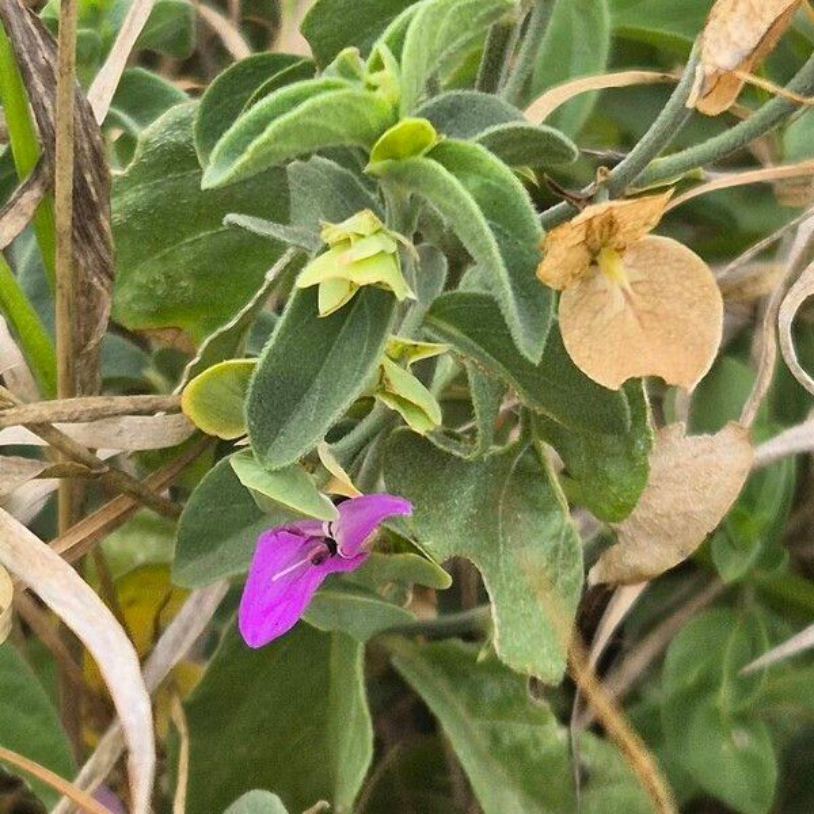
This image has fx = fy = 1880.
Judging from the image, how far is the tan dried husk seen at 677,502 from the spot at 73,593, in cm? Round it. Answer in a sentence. The estimated distance from the spot at 73,593 to the tan dried husk seen at 677,502 is 8 centimeters.
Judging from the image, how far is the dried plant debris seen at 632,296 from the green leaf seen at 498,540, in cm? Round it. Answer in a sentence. The estimated distance from the green leaf seen at 498,540 to the dried plant debris seen at 632,296 is 4 centimeters.
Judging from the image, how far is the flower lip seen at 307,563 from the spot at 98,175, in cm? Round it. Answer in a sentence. The estimated distance from the spot at 98,175 to the flower lip seen at 307,563 is 6 centimeters.
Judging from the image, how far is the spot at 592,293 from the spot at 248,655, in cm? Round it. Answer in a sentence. The estimated distance from the spot at 248,655 to the spot at 592,293 is 9 centimeters.
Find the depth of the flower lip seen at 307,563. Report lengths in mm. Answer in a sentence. The flower lip seen at 307,563 sits 222 millimeters from the camera.
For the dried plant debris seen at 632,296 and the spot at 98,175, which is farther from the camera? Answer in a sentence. Of the pair the dried plant debris seen at 632,296 and the spot at 98,175, the one farther out is the spot at 98,175.
